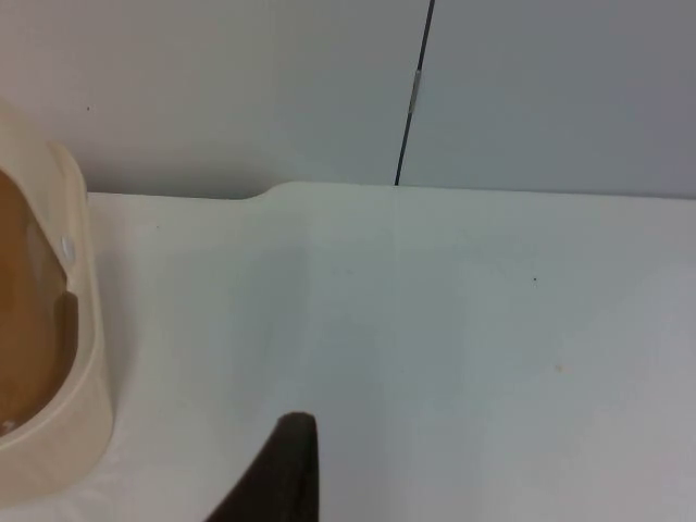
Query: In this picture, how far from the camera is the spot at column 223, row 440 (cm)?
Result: About 51.8 cm
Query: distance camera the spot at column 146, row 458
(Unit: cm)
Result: About 50.6 cm
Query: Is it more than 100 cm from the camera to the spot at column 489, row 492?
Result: Nope
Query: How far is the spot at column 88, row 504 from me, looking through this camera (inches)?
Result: About 19.0 in
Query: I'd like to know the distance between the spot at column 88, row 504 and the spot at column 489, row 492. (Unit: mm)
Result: About 296 mm
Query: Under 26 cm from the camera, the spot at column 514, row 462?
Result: Nope
